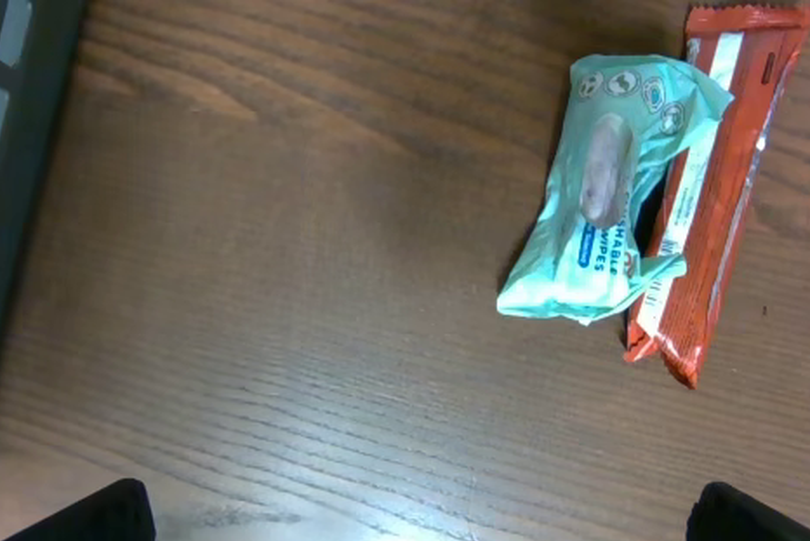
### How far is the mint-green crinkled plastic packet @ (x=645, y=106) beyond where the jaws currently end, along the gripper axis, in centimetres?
16.3 cm

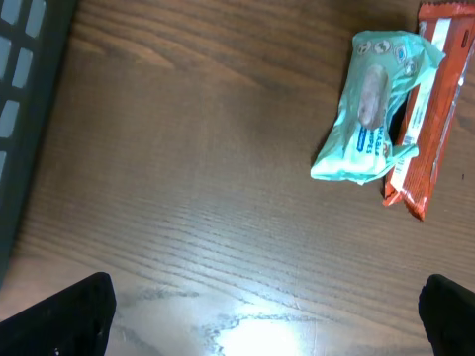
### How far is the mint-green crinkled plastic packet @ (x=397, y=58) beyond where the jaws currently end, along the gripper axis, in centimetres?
16.4 cm

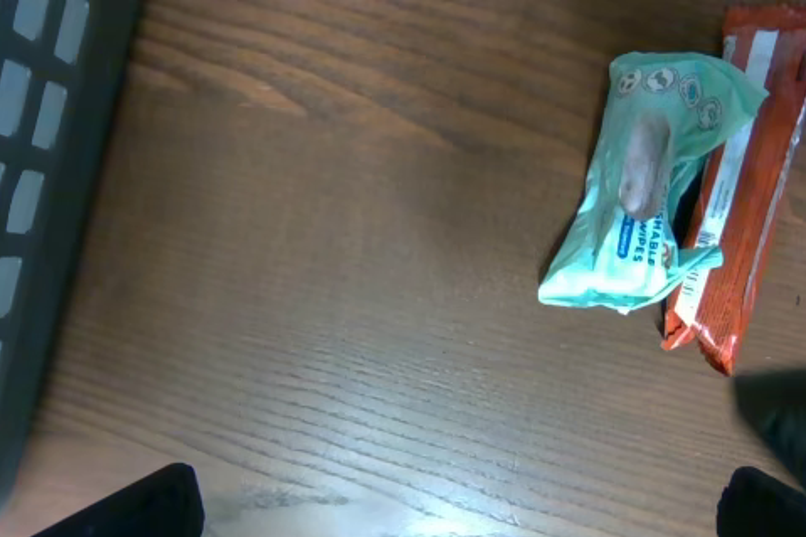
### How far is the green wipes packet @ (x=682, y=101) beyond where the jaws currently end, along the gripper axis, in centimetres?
16.6 cm

